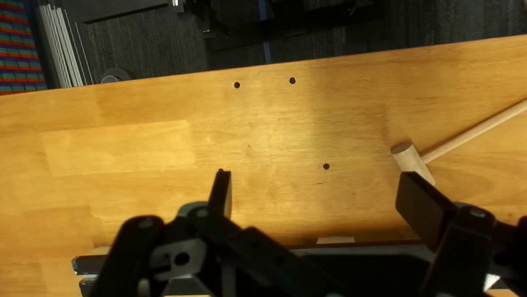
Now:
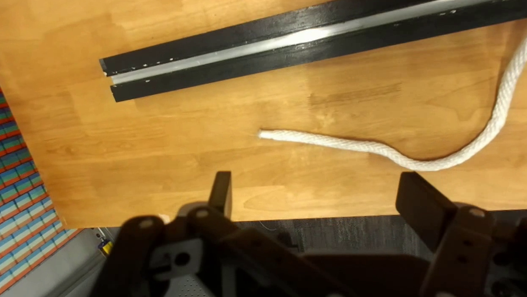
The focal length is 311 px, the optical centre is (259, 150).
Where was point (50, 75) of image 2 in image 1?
[23, 247]
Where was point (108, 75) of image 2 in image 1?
[77, 274]
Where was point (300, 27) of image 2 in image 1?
hidden
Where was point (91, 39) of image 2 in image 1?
[68, 224]
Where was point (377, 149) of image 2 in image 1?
out of view
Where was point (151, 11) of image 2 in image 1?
[127, 211]
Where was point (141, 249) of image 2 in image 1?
on the gripper
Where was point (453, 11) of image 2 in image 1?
hidden
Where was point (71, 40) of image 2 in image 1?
[49, 221]
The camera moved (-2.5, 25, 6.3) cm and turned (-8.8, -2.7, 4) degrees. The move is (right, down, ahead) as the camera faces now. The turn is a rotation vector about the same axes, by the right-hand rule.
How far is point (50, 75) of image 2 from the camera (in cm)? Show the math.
Match in image 1: (23, 247)
Lens distortion: small
Without the rotation = (23, 247) rotated by (8.8, 2.7, -4) degrees = (59, 209)
Parallax in y = 209 - 75 = 134 px
Pixels from centre = 209 - 150 = 59 px
Depth = (focal length * move down - pixels from centre * move ahead) / parallax = (311 * 25 - 59 * 6.3) / 134 = (7775 - 371.7) / 134 = 7403.3 / 134 = 55.2 cm
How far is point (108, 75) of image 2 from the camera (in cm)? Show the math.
Match in image 1: (77, 274)
Lens distortion: small
Without the rotation = (77, 274) rotated by (8.8, 2.7, -4) degrees = (111, 230)
Parallax in y = 230 - 75 = 155 px
Pixels from centre = 230 - 150 = 80 px
Depth = (focal length * move down - pixels from centre * move ahead) / parallax = (311 * 25 - 80 * 6.3) / 155 = (7775 - 504) / 155 = 7271 / 155 = 46.9 cm
